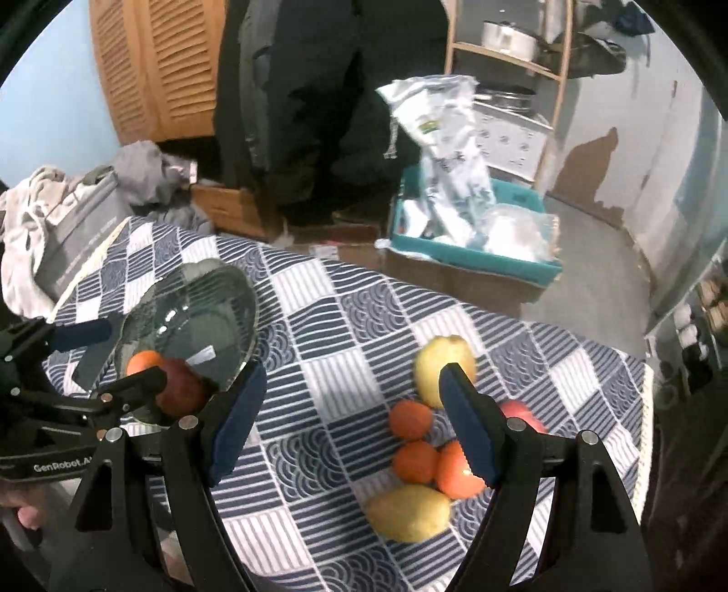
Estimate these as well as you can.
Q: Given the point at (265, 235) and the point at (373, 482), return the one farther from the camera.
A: The point at (265, 235).
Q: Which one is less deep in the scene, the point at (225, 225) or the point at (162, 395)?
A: The point at (162, 395).
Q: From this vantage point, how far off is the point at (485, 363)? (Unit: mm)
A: 326 millimeters.
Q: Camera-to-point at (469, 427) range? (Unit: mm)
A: 79 millimeters.
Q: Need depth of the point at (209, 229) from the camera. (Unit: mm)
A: 948 millimeters.
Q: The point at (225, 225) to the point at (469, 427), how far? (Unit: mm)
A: 1068 millimeters.
